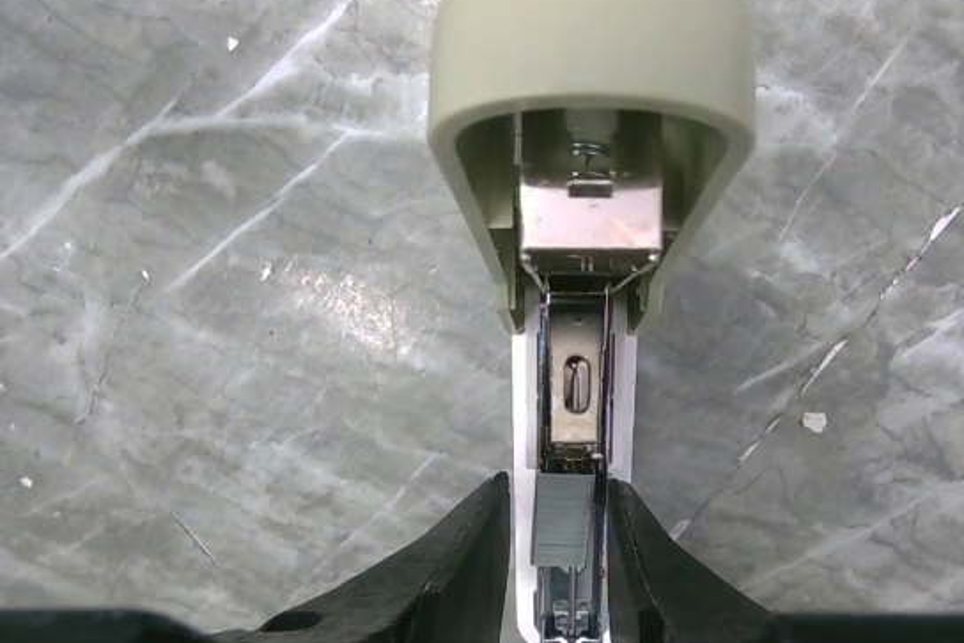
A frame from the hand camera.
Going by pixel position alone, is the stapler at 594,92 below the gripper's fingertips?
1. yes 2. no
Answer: 2. no
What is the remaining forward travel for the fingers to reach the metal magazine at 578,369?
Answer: 1.2 centimetres
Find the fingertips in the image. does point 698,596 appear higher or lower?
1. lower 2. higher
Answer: 1. lower
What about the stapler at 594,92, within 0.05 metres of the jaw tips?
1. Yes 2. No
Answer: 2. No
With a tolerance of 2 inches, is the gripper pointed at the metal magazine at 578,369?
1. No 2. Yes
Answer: 2. Yes
